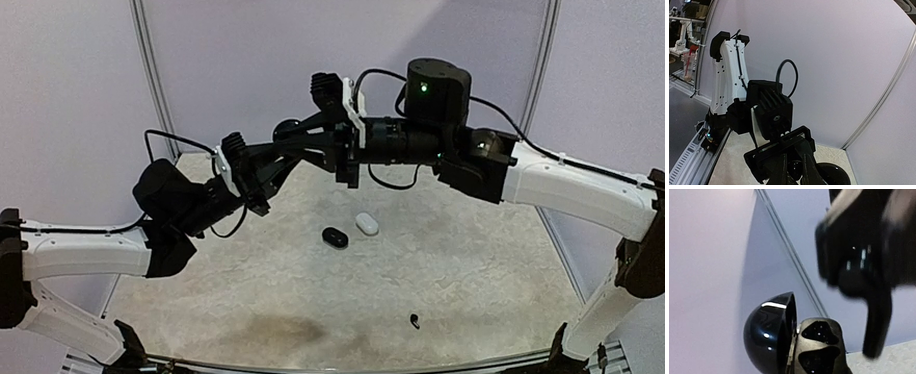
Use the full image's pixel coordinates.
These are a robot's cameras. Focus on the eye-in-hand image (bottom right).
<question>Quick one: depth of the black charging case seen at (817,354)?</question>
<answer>About 0.075 metres</answer>
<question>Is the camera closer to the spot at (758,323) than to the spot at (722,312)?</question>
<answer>Yes</answer>
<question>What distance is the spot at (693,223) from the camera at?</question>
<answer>About 0.655 metres</answer>
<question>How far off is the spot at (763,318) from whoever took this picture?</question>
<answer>About 0.079 metres</answer>
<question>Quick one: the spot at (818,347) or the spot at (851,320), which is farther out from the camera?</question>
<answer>The spot at (851,320)</answer>
